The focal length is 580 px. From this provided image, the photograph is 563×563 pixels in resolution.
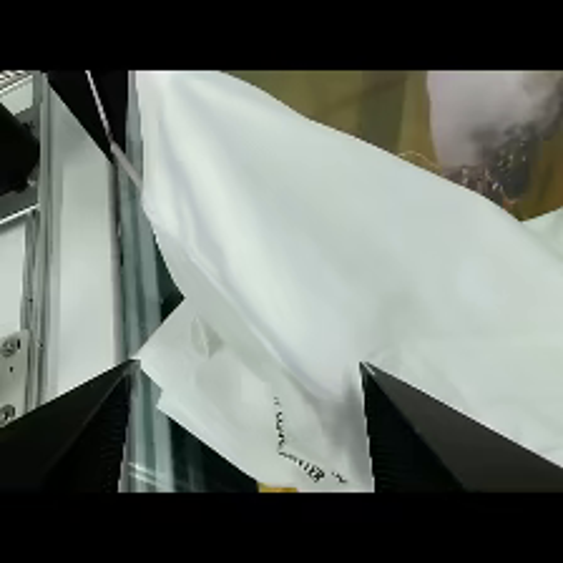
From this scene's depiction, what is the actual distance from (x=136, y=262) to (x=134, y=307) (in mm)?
54

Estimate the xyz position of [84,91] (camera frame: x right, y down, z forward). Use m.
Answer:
(-0.118, -0.163, 0.428)

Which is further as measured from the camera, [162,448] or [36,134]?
[36,134]

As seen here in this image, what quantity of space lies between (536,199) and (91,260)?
0.42 metres

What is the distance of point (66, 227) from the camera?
2.140ft

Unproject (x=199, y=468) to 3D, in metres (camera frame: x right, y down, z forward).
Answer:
(-0.035, 0.124, 0.454)

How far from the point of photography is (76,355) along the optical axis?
55.9 centimetres

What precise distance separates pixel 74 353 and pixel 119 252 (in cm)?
11.7

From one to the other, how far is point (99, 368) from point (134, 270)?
10.9 cm

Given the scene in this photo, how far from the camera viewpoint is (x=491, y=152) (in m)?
0.49

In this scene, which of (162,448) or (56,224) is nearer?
(162,448)

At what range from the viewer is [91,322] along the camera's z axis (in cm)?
57.2

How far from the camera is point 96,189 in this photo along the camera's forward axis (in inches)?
26.16

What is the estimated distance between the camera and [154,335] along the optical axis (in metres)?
0.52

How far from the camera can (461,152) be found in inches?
19.54

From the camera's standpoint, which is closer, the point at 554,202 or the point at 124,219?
the point at 554,202

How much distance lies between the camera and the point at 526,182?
0.47 meters

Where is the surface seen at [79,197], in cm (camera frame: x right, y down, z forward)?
(-19.1, -13.3, 66.9)

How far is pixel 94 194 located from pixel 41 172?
9.0cm

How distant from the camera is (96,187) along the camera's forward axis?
0.67 m

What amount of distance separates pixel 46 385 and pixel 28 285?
12.6 centimetres
